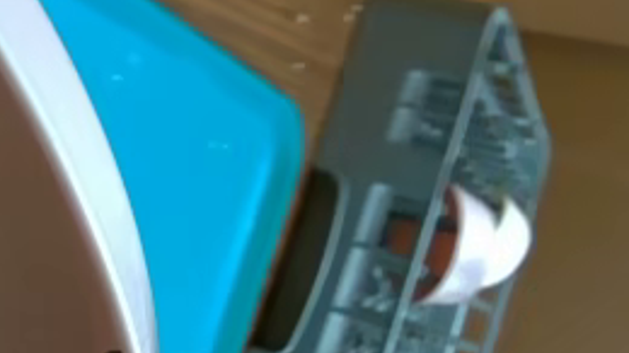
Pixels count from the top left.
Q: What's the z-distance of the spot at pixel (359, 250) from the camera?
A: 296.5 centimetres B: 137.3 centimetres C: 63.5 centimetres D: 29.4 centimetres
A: C: 63.5 centimetres
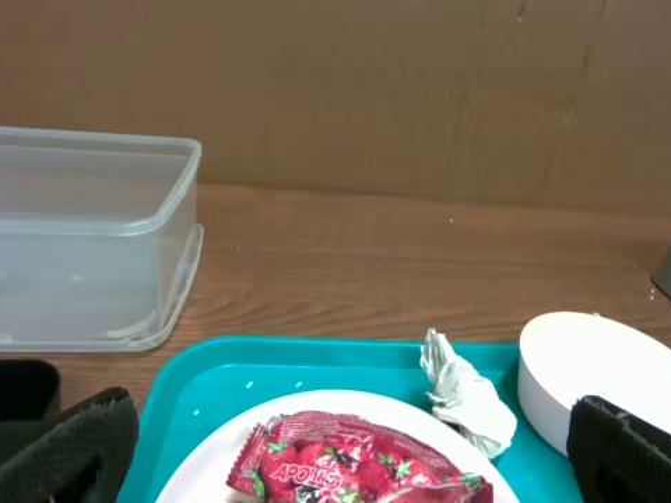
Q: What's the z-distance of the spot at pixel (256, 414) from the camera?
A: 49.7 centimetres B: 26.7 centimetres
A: B: 26.7 centimetres
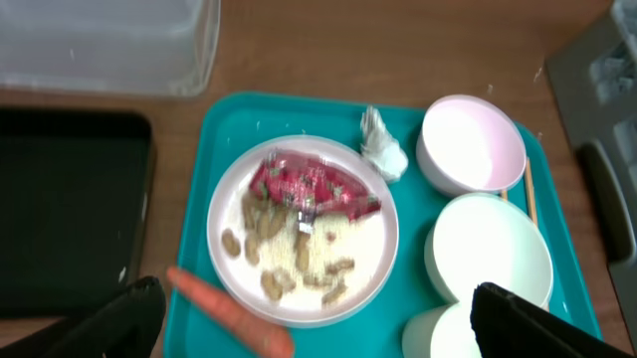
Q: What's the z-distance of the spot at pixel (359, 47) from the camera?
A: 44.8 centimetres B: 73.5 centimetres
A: A: 44.8 centimetres
